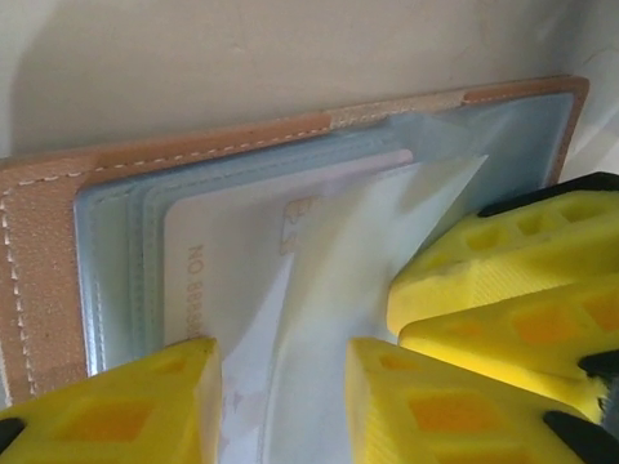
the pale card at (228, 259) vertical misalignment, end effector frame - 0.8 in up.
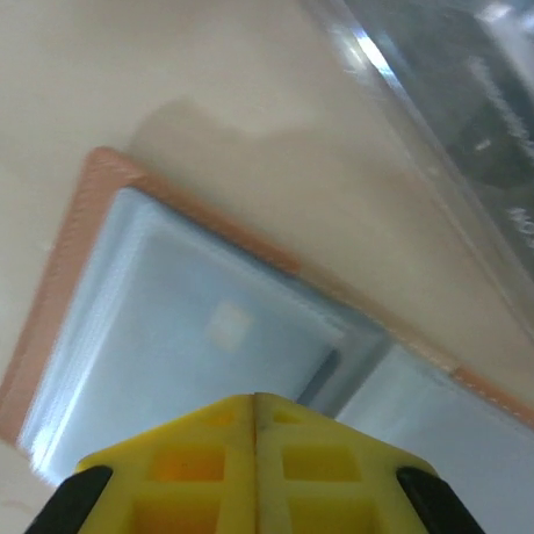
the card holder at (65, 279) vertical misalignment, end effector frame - 0.4 in up.
